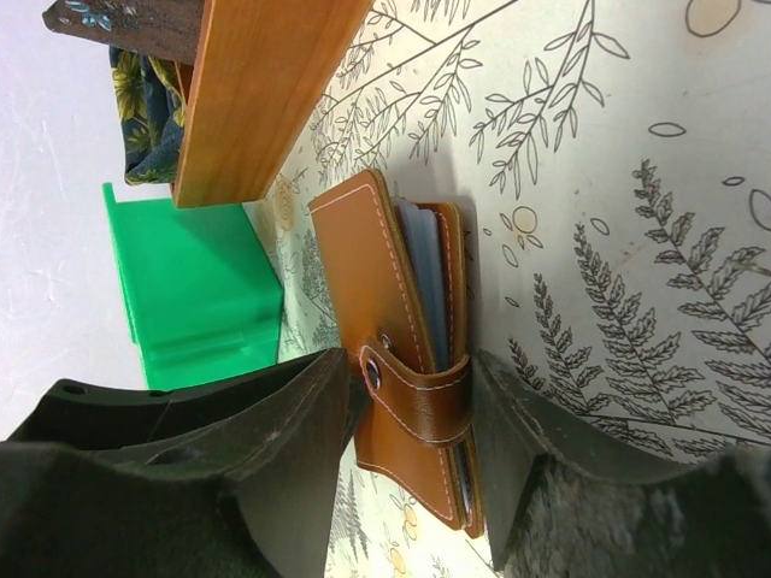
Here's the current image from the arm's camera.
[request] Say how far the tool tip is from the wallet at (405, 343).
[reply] About 0.4 cm straight-line.
